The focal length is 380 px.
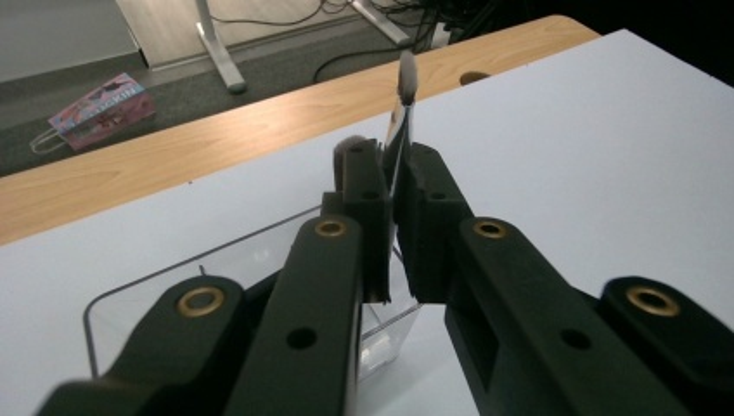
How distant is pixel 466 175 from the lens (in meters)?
0.336

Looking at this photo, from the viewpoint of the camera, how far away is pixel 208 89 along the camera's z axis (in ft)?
4.634

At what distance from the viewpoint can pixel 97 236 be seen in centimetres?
27.3

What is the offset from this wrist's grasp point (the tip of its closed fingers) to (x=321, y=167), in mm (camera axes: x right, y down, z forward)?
(-45, -31, 223)

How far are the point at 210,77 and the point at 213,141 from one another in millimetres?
1262

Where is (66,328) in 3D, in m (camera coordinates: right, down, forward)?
(-0.188, 0.075, 0.233)

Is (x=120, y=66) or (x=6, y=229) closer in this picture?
(x=6, y=229)

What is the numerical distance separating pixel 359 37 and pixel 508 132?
155.1 centimetres

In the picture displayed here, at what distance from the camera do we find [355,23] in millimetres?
1811

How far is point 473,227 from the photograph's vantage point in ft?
0.265

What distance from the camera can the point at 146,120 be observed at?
1.285m

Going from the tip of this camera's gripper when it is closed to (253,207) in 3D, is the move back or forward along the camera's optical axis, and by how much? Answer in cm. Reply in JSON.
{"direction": "forward", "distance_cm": 19.1}

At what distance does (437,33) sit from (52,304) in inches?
69.62

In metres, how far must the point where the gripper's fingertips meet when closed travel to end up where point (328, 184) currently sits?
0.214

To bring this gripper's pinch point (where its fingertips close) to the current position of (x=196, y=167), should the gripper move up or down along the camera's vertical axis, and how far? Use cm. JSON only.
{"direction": "up", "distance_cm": 3.3}

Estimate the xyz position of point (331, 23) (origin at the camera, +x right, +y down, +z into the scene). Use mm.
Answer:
(-171, -884, 1792)

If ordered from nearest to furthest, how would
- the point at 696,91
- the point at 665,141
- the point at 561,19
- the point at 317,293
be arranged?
the point at 317,293 < the point at 665,141 < the point at 696,91 < the point at 561,19

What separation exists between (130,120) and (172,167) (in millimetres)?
1118

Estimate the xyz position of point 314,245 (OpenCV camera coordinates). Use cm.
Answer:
(-1.0, 0.7, 7.4)

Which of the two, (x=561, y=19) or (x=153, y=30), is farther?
(x=153, y=30)

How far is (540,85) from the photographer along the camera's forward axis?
1.403 ft

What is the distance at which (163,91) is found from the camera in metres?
1.383

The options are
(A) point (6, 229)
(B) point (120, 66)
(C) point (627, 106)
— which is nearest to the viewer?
(A) point (6, 229)

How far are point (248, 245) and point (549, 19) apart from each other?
0.606 m

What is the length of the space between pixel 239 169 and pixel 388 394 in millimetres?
214

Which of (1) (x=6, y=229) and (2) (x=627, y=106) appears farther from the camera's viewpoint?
(2) (x=627, y=106)

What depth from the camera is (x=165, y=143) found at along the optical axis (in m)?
0.364
